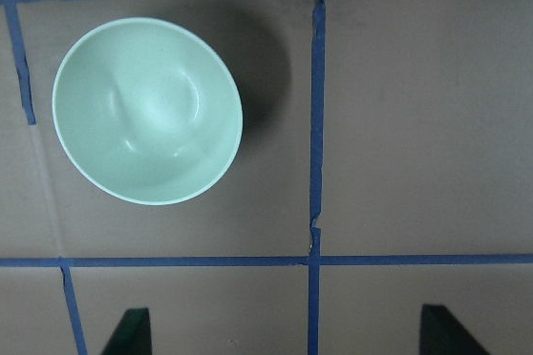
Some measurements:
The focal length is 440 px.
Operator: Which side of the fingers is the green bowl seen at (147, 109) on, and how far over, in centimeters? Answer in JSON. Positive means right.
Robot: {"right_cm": -9.7}
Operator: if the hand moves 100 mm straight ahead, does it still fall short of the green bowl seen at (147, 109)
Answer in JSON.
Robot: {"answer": true}
